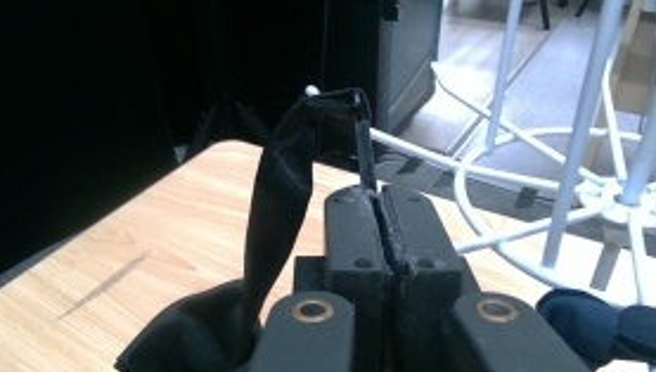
Quick one: the point at (550, 356) or the point at (249, 100), which is farther out from the camera? The point at (249, 100).
Guess how far the point at (467, 20) is from the lens. [centimetres] Don't use digits. Three hundred ten centimetres.
i need the depth for the point at (145, 242)
[centimetres] Don't use digits. Forty-six centimetres.
